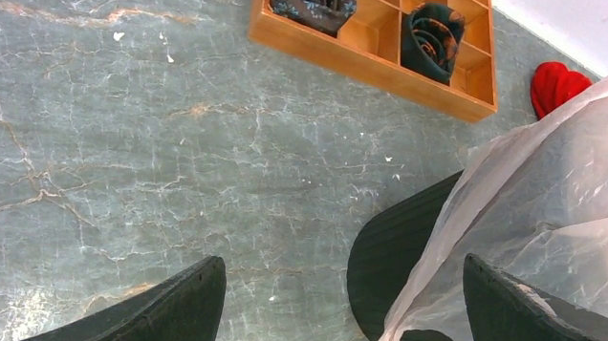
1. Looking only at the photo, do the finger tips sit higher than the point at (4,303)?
yes
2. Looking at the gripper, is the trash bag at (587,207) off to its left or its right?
right
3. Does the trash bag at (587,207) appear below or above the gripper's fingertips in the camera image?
above
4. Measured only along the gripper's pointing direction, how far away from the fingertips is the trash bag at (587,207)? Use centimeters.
4.8 cm
